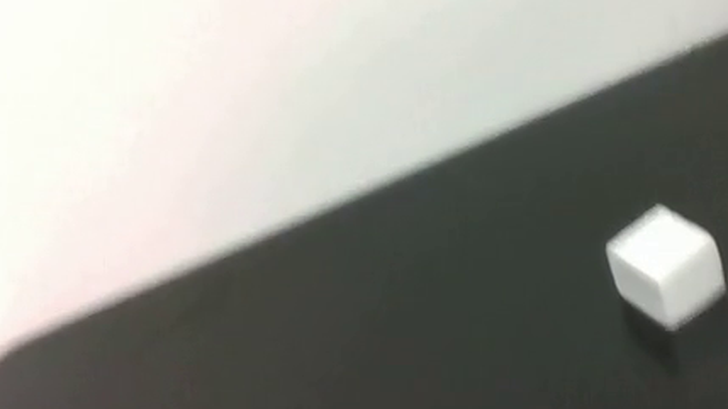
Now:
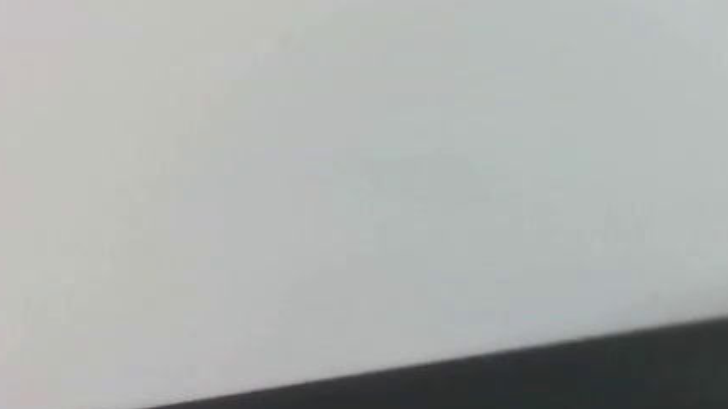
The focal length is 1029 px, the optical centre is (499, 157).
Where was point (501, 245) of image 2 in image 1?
[491, 13]
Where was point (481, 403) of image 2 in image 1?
[511, 183]
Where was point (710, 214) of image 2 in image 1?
out of view
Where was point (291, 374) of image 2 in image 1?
[312, 200]
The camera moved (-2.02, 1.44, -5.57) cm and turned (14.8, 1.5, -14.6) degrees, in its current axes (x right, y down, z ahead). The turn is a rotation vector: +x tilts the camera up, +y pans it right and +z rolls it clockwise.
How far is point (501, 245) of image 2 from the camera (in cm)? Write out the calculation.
Match in image 1: (491, 13)
Lens distortion: small
Without the rotation = (491, 13) rotated by (-14.8, -1.5, 14.6) degrees = (467, 277)
Shift in x = 467 - 501 = -34 px
Pixels from centre = 467 - 499 = -32 px
Depth = (focal length · move right - pixels from centre · move ahead) / shift = (1029 · (-2.02) - (-32) · (-5.57)) / (-34) = (-2078.58 - 178.24) / (-34) = -2256.82 / (-34) = 66.4 cm
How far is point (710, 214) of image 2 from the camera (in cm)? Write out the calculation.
Match in image 1: out of view, so can't triangulate
Estimated depth ≈ 69.3 cm
